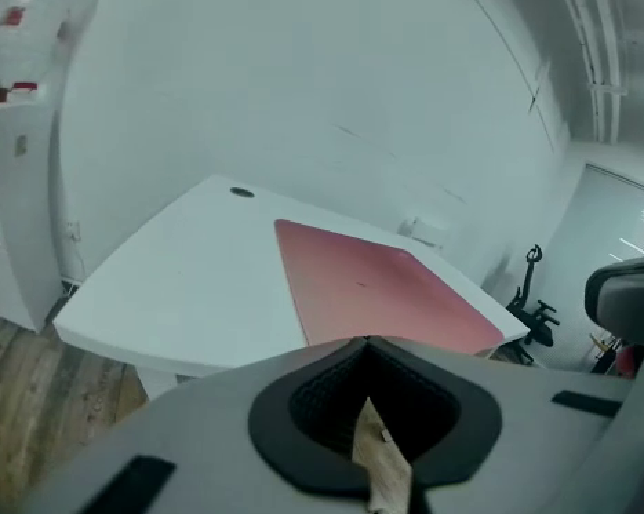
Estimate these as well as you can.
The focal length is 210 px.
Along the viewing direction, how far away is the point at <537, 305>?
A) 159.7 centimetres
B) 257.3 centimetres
A) 159.7 centimetres
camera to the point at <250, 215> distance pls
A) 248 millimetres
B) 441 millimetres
B) 441 millimetres
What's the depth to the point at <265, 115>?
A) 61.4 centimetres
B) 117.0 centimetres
A) 61.4 centimetres
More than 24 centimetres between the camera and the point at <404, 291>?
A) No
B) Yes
B) Yes
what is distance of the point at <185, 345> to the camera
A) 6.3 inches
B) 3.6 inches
A) 6.3 inches
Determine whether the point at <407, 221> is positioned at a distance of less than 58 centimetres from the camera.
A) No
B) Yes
A) No
